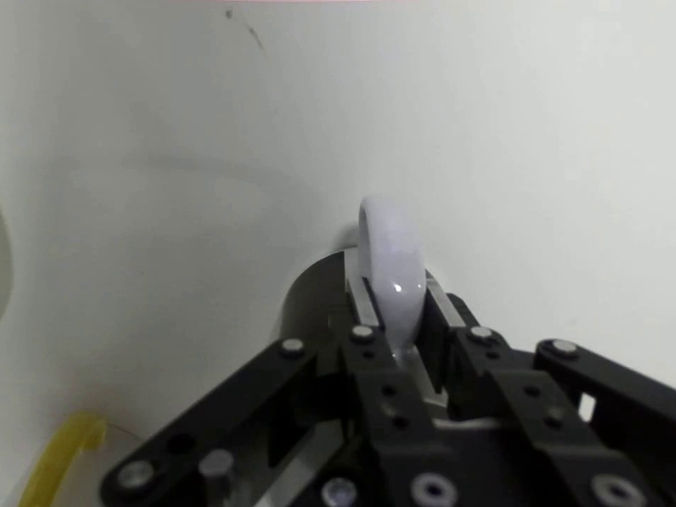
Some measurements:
depth to pixel [117, 280] (centimeters): 24.4
pixel [536, 211] / pixel [94, 227] distance (centimeters): 21.2
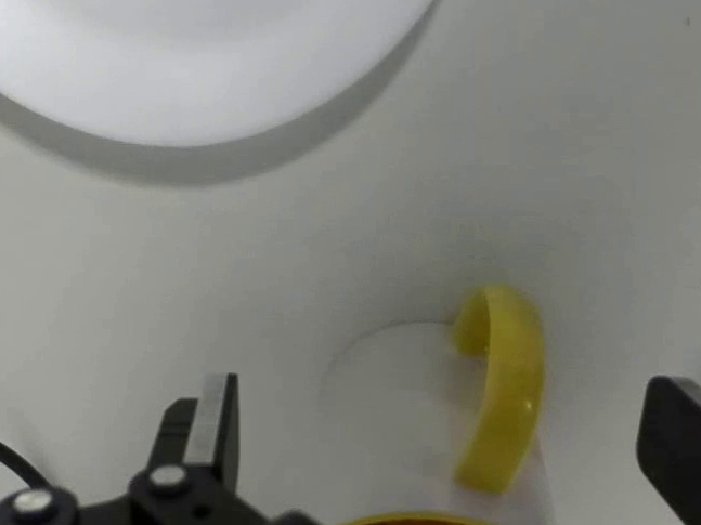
depth to pixel [113, 436] (centimeters): 31.3
the off-centre handle @ [515, 399] / the plate @ [166, 84] distance (centimeters): 14.0
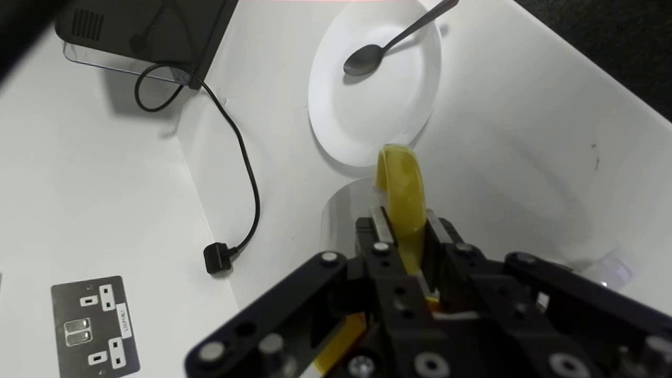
depth to pixel [50, 131] (centimeters): 63.7
pixel [293, 235] / the black plug @ [217, 259] distance (centimeters): 16.6
